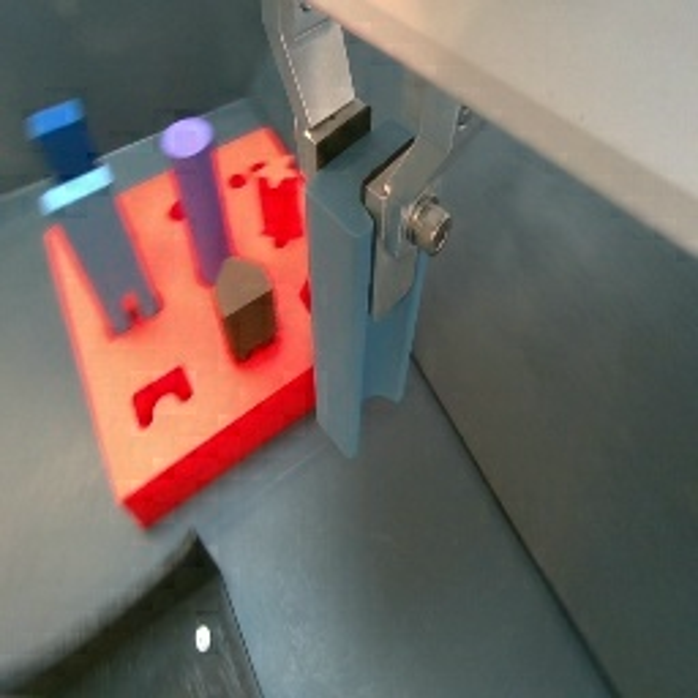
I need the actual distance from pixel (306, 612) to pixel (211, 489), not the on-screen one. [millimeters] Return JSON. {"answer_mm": 105}
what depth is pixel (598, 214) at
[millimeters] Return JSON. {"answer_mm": 301}
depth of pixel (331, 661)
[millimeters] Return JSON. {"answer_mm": 292}
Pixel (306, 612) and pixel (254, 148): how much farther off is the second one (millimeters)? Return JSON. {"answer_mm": 143}
